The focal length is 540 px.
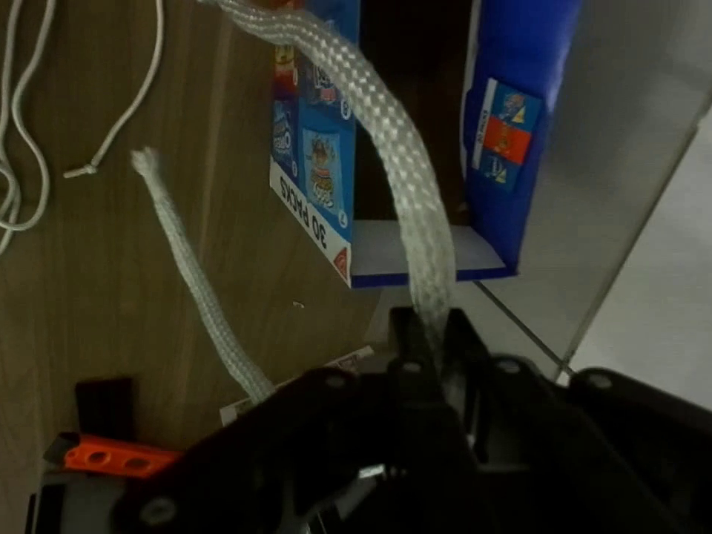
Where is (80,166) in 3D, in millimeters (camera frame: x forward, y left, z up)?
(530, 275, 100)

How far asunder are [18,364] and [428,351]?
2.090ft

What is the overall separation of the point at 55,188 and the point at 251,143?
7.95 inches

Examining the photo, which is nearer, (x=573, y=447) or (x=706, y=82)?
(x=573, y=447)

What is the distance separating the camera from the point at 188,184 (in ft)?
1.91

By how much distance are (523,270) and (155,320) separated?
1.455 ft

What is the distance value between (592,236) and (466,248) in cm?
14.7

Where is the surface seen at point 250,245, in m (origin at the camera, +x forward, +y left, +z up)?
(0.650, 0.128, 0.025)

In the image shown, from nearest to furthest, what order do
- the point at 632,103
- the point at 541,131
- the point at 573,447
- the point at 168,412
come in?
1. the point at 573,447
2. the point at 541,131
3. the point at 632,103
4. the point at 168,412

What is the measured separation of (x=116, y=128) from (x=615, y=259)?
49.9 cm

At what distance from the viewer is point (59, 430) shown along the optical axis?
68.7 centimetres

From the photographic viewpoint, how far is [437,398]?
113mm

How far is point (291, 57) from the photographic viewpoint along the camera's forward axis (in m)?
0.47

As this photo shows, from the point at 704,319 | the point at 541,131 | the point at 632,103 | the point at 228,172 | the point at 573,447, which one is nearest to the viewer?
the point at 573,447

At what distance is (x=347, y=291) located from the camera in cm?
74.2

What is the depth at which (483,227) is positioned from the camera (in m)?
0.51

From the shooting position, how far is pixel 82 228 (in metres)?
0.56

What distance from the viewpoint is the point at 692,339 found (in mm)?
464

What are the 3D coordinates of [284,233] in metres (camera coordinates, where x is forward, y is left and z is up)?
(0.659, 0.088, 0.041)

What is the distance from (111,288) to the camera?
0.61 metres

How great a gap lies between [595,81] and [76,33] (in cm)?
49.7

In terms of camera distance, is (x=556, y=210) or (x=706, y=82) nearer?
(x=706, y=82)

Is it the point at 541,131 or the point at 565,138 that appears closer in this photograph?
the point at 541,131
